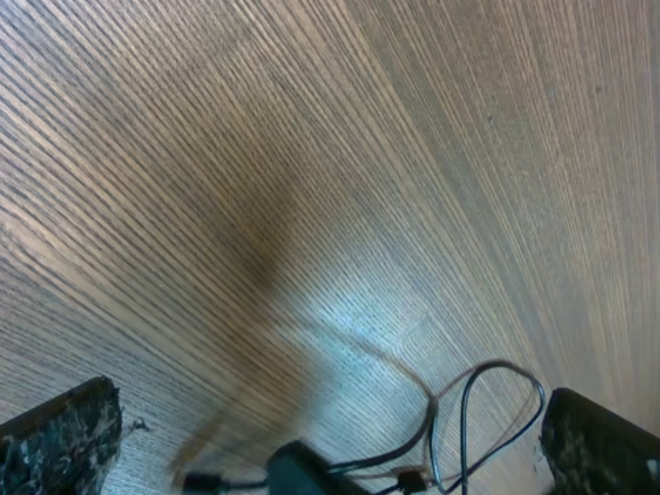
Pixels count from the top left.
### What's nearer the camera in this picture, the spot at x=425, y=66 or the spot at x=561, y=129? Reply in plain English.
Of the spot at x=425, y=66 and the spot at x=561, y=129, the camera is closer to the spot at x=425, y=66.

### I need the actual distance from the spot at x=91, y=220 to the spot at x=477, y=389, not the on-screen one. Use millimetres. Reply in plain English.
The 3D distance between the spot at x=91, y=220 and the spot at x=477, y=389 comes to 259 mm.

### The spot at x=477, y=389 or the spot at x=275, y=307, which one's closer? Reply in plain English.
In this photo, of the spot at x=275, y=307 and the spot at x=477, y=389, the one closer to the camera is the spot at x=275, y=307.

### Please tell me the depth of the spot at x=91, y=220 as seen from the camera. Use millimetres. Reply in plain English.
The distance from the camera to the spot at x=91, y=220 is 142 mm.

